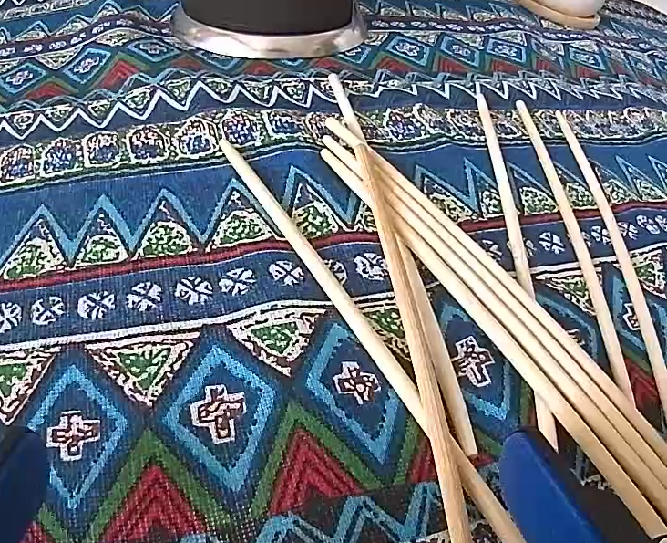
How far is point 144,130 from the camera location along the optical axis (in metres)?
0.215

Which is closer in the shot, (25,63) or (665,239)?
(665,239)

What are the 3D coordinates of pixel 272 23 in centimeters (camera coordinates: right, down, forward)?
(-2.9, -13.0, 27.5)

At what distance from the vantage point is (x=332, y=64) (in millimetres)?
284

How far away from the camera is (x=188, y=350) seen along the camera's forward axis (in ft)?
0.485

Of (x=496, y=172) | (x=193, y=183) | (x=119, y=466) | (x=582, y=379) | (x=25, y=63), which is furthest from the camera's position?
(x=25, y=63)

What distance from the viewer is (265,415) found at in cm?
13.6

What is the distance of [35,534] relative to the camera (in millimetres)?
104

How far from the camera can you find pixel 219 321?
0.156 meters

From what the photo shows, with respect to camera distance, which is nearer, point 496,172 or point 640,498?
point 640,498

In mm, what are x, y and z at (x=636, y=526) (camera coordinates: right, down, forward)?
(51, 41, 76)

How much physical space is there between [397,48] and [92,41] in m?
0.175

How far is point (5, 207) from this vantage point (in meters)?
0.178

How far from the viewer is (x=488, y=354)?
15.8 cm

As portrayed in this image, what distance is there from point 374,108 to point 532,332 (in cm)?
13.7

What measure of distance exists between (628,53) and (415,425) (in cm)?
40.0

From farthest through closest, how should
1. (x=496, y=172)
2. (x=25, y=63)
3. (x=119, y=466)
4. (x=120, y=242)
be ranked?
(x=25, y=63) → (x=496, y=172) → (x=120, y=242) → (x=119, y=466)

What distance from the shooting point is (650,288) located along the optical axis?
0.624ft

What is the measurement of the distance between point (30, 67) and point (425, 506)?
0.925ft

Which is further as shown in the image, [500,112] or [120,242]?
[500,112]

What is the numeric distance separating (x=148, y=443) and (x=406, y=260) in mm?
95

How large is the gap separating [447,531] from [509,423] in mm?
35

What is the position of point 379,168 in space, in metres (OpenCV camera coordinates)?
(0.017, -0.038, 0.204)
